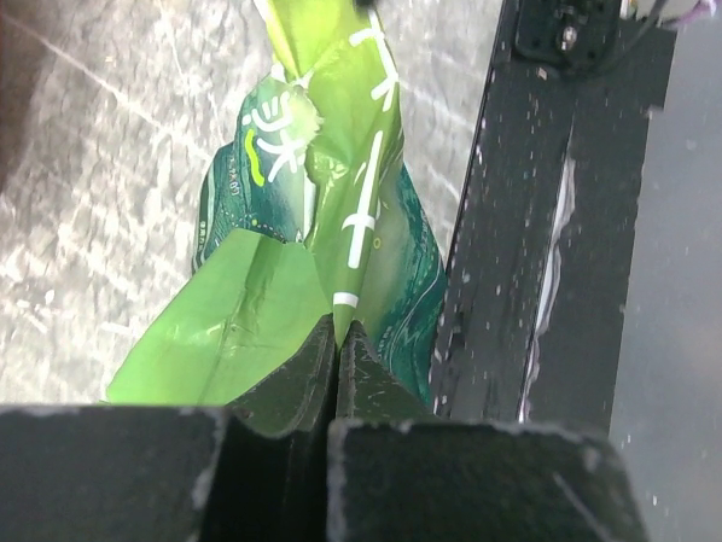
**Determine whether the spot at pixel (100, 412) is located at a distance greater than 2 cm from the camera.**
yes

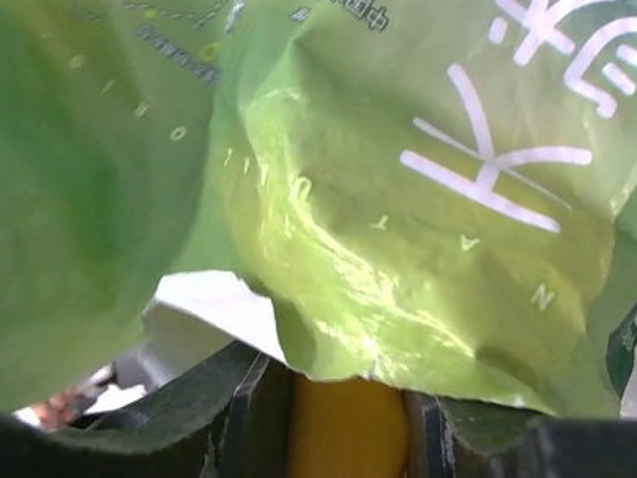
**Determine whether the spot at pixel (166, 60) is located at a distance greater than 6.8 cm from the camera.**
yes

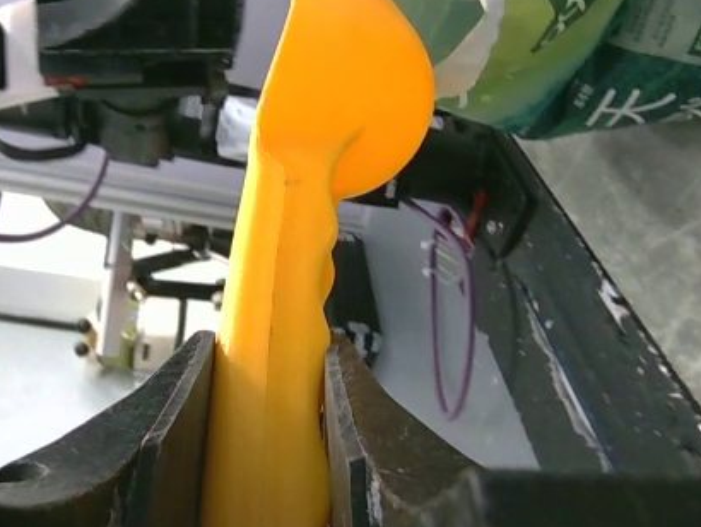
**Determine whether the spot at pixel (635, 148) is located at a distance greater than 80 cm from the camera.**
no

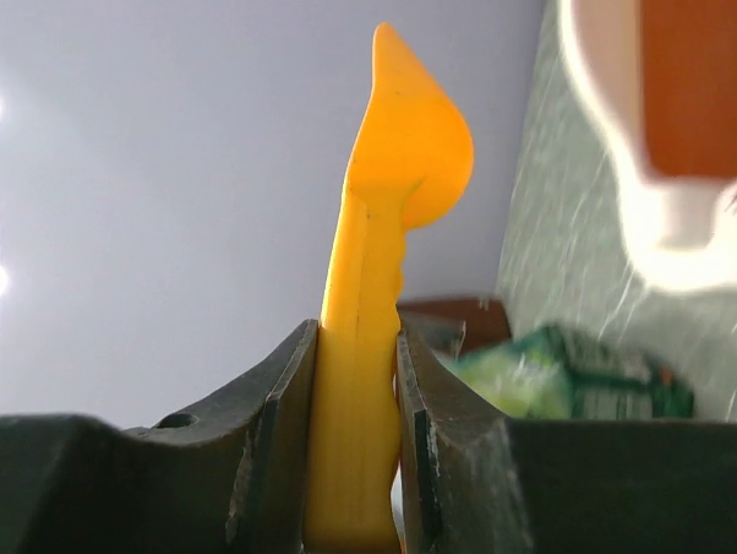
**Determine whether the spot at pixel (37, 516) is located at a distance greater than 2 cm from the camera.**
yes

